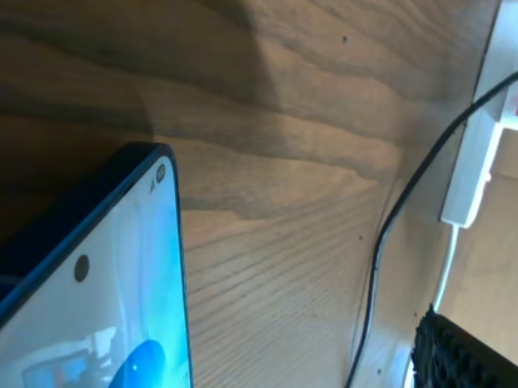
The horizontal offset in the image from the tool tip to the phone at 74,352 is 0.029 m to the left.
